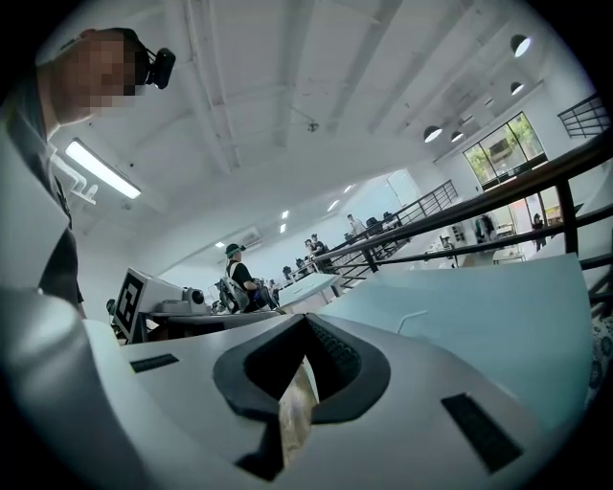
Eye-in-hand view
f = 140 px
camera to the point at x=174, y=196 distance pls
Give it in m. 2.31 m
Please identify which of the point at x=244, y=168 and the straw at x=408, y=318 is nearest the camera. the straw at x=408, y=318
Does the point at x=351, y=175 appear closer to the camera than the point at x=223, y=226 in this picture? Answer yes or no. no
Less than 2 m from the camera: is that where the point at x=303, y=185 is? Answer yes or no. no
